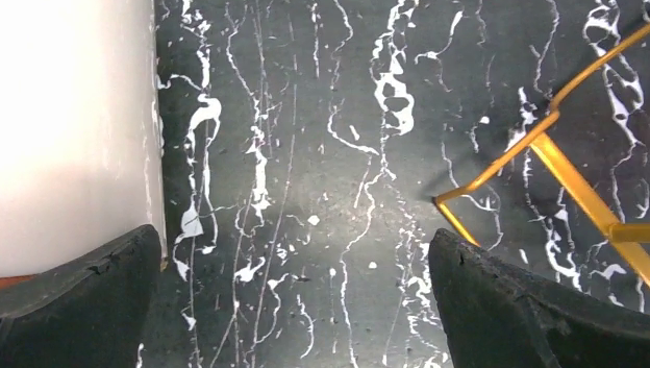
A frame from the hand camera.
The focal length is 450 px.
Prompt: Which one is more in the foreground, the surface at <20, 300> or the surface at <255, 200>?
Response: The surface at <20, 300> is in front.

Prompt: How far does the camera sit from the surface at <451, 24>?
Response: That's 32.0 centimetres.

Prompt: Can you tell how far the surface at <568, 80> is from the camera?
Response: Approximately 32.3 centimetres.

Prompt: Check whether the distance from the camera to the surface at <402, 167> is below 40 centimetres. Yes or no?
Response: yes

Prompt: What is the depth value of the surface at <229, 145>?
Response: Maybe 29.8 centimetres.

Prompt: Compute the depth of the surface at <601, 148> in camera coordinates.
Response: Its depth is about 32.0 centimetres.

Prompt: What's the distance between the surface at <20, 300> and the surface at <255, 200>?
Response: Roughly 21.4 centimetres.

